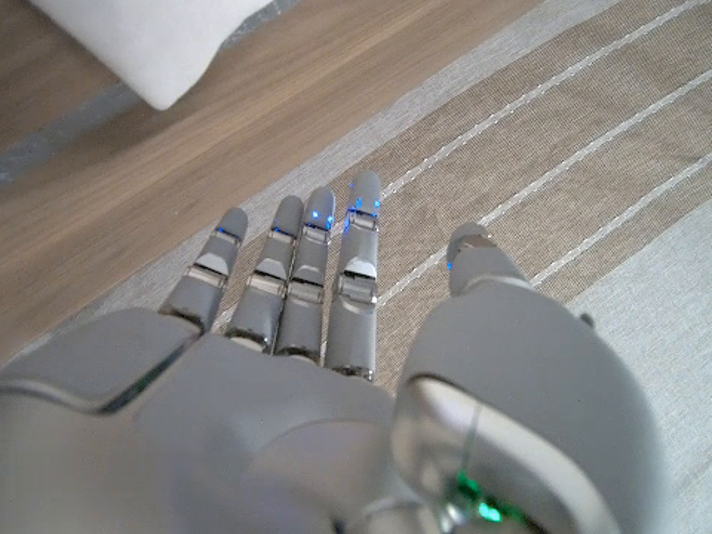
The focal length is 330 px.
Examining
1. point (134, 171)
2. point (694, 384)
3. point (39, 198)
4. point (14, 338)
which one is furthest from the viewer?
point (694, 384)

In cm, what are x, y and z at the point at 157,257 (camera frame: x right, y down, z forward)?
(-24.1, -1.0, 39.0)

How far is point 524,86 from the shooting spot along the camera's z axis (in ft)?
1.659

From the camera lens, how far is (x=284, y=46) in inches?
8.41

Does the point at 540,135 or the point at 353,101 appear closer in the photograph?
the point at 353,101

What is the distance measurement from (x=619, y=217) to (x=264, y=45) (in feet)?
1.820

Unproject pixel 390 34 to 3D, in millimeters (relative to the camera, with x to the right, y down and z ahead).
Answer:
(30, -186, 295)

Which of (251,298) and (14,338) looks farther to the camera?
(14,338)

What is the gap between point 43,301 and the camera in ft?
0.968

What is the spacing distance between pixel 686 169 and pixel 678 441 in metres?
0.388

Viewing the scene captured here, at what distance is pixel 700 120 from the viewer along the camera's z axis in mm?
558

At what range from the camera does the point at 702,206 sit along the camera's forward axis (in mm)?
548

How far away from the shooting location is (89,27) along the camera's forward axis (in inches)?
4.26

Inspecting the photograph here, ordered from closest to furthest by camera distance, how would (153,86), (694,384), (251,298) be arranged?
1. (251,298)
2. (153,86)
3. (694,384)

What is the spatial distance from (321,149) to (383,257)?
0.513 feet

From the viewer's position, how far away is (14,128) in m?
0.137

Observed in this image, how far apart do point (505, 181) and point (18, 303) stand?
56.5cm

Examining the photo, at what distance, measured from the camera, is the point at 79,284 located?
31.3cm

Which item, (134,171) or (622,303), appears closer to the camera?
(134,171)

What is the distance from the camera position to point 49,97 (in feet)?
0.449

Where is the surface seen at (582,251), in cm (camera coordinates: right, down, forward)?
(33.2, -2.0, 50.3)

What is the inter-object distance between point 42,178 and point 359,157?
0.344m

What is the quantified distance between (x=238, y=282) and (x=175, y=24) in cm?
31.8
